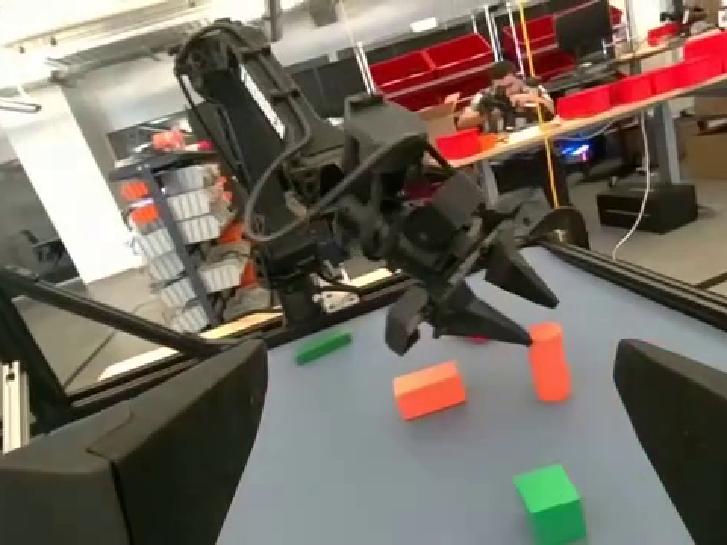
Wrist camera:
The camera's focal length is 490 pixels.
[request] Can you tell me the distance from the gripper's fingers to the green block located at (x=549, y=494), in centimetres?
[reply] 22.4 centimetres
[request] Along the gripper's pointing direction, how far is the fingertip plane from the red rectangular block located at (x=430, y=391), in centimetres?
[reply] 27.2 centimetres
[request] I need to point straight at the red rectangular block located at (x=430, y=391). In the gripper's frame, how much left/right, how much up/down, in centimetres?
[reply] right by 2.0 centimetres / down by 19.3 centimetres
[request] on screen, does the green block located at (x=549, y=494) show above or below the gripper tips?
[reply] below
